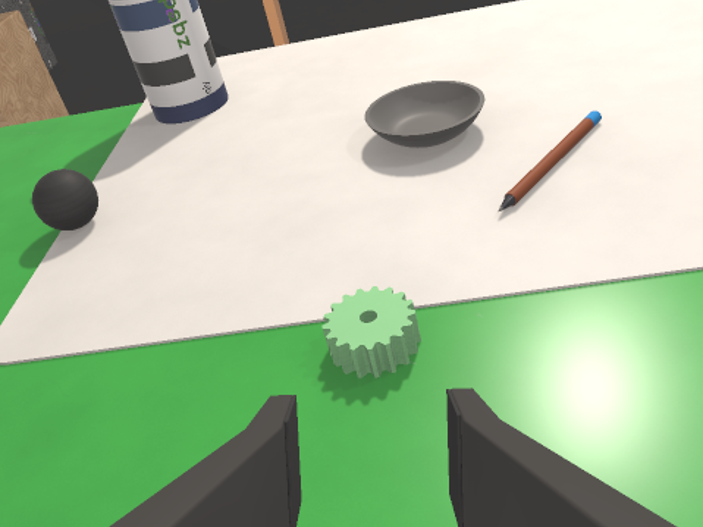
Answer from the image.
Operator: Describe the move, relative to the hand, that would put the fingertips at the bowl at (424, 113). Give it in centimeters.
Robot: Along the gripper's own axes, the bowl is offset from the fingertips by 4.1 centimeters right, 10.4 centimeters up and 35.7 centimeters forward.
Operator: Is the tool tip left of point (181, 373)?
Robot: nope
Operator: Determine if the end effector, advanced 25 centimeters along its pointing direction, would still be short of the gear.
Robot: nope
Operator: Tell me whether the jaws would still fall short of the ball once pushed 24 centimeters along their axis.
Robot: yep
Operator: Advance the TCP 20 centimeters along its approach direction: would it remain short of the pen?
Robot: yep
Operator: In the direction the gripper is pointing, how far off is point (181, 373) in centimeters?
Robot: Point (181, 373) lies ahead of the gripper tips, along the gripper axis, by 18.3 centimeters.
Operator: Is point (527, 223) inside 20 centimeters of the manipulator's finger tips?
Robot: nope
Operator: Per the end effector's camera, does it need to go up or down to point at the ball?
Robot: Seen from the hand camera, aiming at the ball calls for a shift up.
